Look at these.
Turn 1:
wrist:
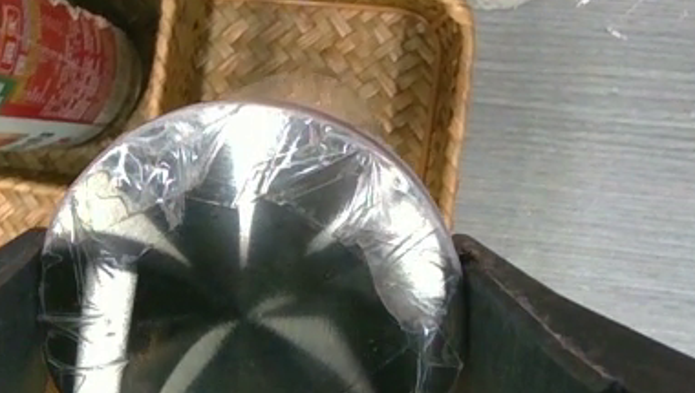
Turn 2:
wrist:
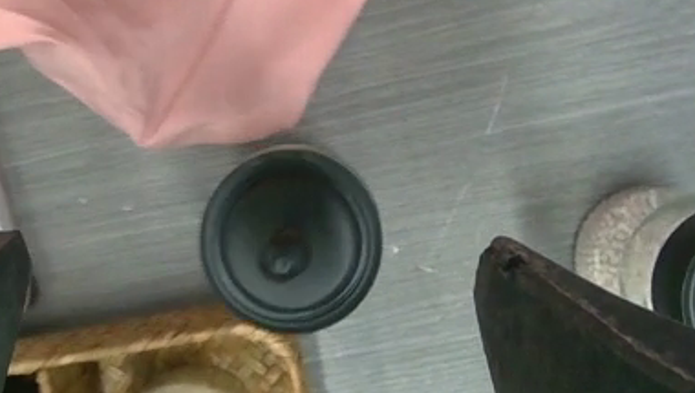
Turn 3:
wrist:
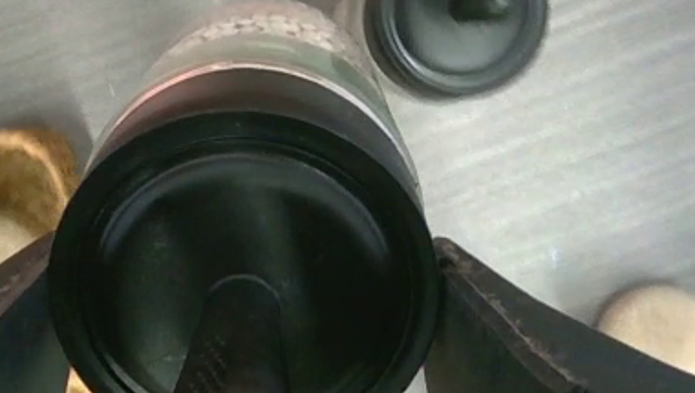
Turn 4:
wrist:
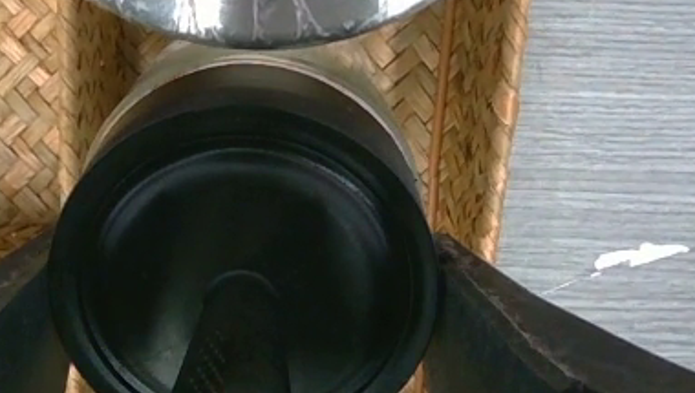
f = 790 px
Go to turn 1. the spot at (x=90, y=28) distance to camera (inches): 9.6
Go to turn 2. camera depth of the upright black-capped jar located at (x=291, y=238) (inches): 10.2
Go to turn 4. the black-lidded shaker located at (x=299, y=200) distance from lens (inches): 4.5
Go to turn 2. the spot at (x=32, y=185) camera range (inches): 14.4
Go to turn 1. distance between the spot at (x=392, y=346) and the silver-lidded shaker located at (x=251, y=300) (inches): 0.9
